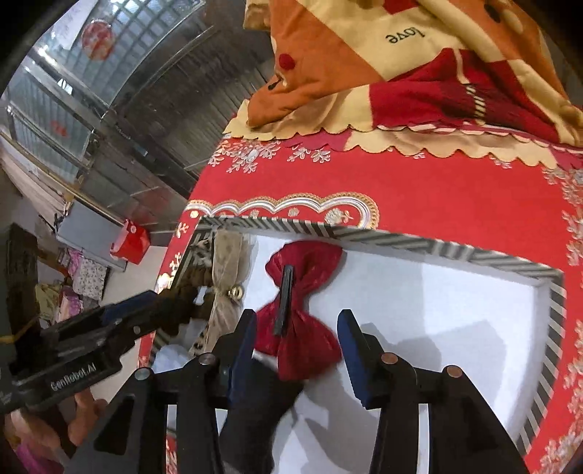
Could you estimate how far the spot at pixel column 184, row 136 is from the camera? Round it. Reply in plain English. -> Approximately 0.71 metres.
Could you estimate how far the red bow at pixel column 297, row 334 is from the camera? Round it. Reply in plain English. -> Approximately 0.15 metres.
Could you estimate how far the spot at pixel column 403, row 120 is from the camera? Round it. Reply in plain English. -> Approximately 0.20 metres.
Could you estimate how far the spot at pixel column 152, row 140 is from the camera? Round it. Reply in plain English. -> Approximately 0.74 metres.
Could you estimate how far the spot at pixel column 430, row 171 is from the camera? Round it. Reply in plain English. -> Approximately 0.17 metres.
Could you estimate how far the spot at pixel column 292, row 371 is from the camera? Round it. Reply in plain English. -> Approximately 0.14 metres.
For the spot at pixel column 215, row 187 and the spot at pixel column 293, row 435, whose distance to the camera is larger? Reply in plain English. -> It would be the spot at pixel column 215, row 187.
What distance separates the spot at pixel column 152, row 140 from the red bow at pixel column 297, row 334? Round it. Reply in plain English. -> 1.02 metres or so.
